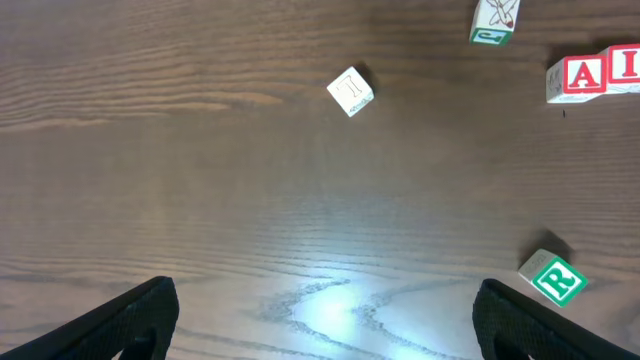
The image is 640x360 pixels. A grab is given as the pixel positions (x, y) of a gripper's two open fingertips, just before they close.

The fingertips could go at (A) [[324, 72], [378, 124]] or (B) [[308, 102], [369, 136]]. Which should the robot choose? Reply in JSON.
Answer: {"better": "A", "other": "slips"}

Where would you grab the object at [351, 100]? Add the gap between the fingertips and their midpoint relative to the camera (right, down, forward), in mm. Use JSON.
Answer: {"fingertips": [[331, 114], [374, 77]], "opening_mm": 52, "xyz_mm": [29, -80, 311]}

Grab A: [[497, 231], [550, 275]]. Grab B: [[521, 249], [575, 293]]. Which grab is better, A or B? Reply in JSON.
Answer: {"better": "B", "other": "finger_hits_object"}

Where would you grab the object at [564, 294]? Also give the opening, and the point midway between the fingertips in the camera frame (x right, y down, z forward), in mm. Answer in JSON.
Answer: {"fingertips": [[518, 245], [575, 300]], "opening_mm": 62, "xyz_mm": [191, 79, 274]}

